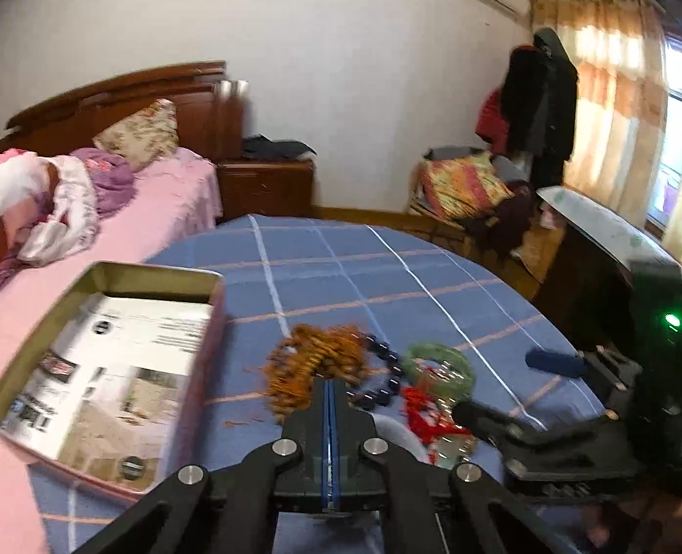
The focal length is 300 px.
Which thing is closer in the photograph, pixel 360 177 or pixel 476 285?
pixel 476 285

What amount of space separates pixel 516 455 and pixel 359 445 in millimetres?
78

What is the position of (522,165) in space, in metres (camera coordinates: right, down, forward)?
(1.130, -0.718, 1.541)

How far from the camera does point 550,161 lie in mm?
1444

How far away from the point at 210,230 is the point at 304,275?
0.171 metres

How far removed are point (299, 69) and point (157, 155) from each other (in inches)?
39.88

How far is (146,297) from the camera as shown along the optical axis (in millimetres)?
259

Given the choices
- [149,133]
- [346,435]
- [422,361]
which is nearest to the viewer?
[346,435]

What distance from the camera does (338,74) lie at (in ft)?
5.339

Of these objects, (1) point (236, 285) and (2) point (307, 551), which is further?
(1) point (236, 285)

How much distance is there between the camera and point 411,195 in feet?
4.761

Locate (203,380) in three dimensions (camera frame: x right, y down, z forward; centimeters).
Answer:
(-9.9, 7.3, 19.2)

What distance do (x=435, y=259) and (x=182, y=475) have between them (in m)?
0.431

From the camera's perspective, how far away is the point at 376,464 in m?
0.071

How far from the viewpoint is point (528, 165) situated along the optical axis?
4.979ft

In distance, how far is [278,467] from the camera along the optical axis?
0.067 meters

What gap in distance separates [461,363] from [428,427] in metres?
0.074

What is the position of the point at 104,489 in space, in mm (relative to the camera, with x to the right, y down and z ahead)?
(-118, 103, 86)

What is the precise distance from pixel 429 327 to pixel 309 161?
1521mm

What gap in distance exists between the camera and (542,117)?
1.298m

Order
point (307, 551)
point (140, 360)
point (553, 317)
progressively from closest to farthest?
point (307, 551) → point (140, 360) → point (553, 317)

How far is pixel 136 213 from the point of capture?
2.743 ft

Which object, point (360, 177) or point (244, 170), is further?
point (360, 177)
